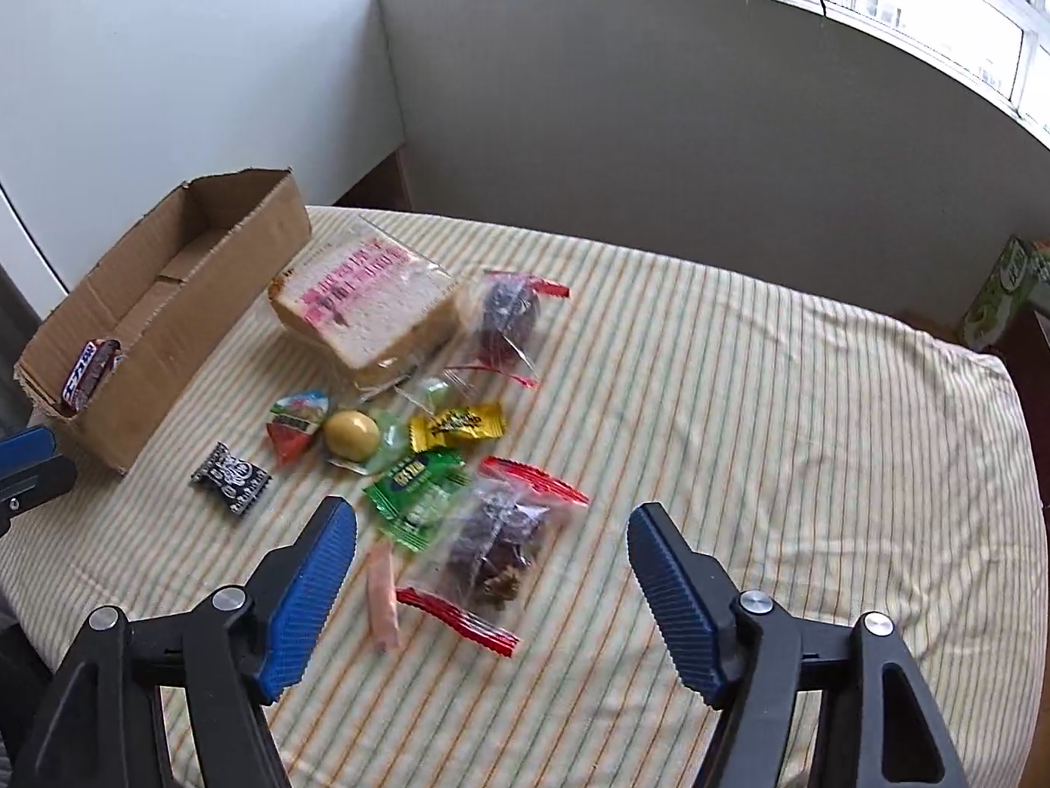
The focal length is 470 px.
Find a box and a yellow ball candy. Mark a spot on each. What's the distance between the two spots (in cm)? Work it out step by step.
Box: at (168, 302), depth ≈ 23.6 cm
Yellow ball candy: at (353, 435), depth ≈ 22.8 cm
Gap across the image ≈ 15.2 cm
Depth gap = 23.6 - 22.8 = 0.8 cm
Distance = √(gap across the image² + depth gap²) = √(15.2² + 0.8²) = 15.2 cm
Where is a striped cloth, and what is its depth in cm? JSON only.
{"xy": [848, 458], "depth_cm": 20.0}
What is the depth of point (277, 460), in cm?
23.5
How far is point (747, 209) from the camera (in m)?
0.611
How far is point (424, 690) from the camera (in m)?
0.161
